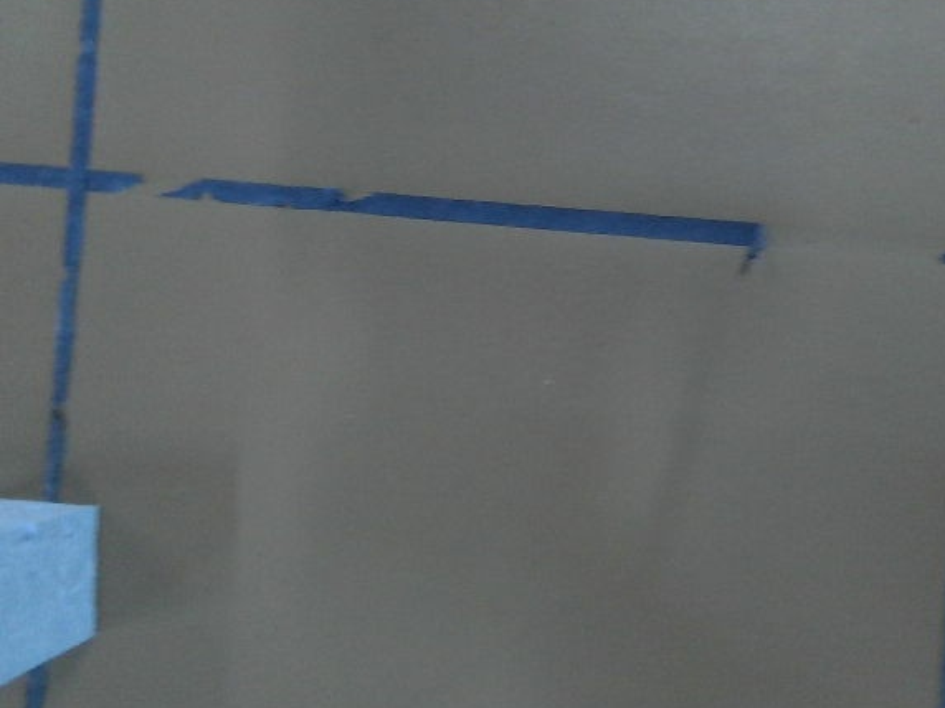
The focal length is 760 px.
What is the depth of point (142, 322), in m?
0.349
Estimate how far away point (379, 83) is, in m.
0.337
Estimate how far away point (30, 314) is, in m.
0.354
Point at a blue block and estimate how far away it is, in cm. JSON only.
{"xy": [45, 538], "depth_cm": 31.7}
